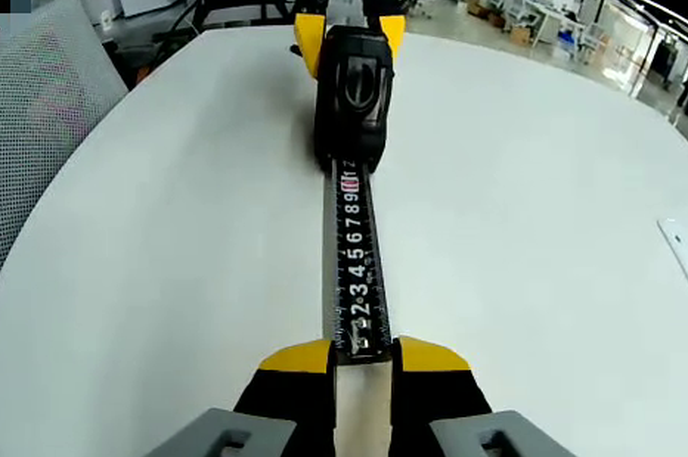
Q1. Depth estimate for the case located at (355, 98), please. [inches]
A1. 7.1in or so.

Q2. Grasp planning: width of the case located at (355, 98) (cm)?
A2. roughly 4.5cm

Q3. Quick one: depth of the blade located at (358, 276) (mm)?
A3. 140mm.

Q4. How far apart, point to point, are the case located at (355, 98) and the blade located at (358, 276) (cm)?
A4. Roughly 10.3cm in a straight line.

